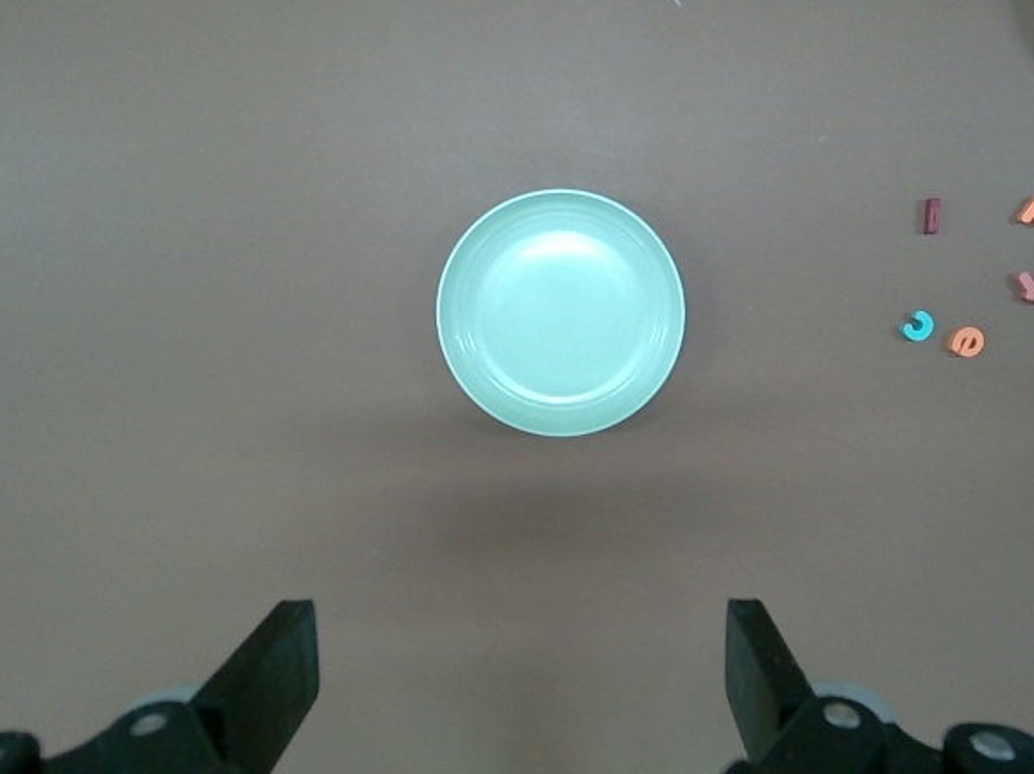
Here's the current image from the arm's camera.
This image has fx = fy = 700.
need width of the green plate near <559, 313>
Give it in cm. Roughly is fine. Somewhere near 20 cm.
